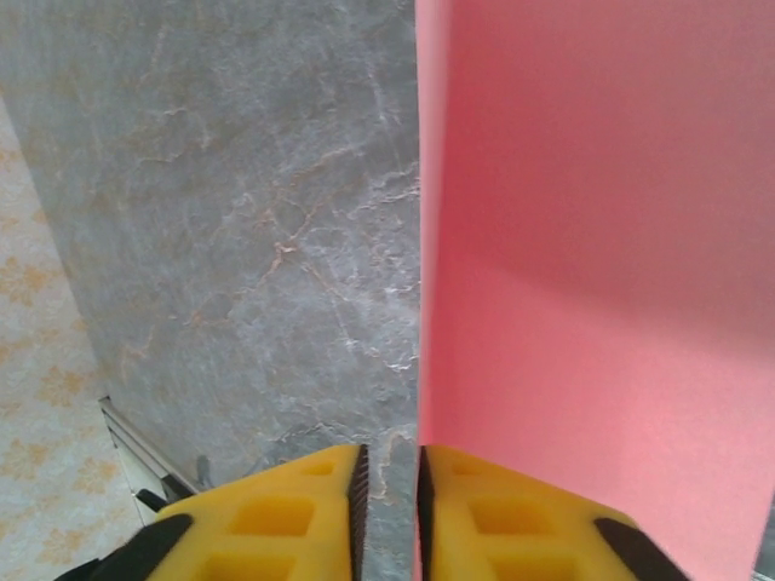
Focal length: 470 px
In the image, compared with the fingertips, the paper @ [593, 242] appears higher.
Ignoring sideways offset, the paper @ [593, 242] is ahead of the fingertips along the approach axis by 4.0 centimetres.
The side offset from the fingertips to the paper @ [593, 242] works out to 4.9 centimetres to the right.
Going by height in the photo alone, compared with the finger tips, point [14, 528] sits lower.
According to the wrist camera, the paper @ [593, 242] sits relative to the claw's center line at 3.2 centimetres up.
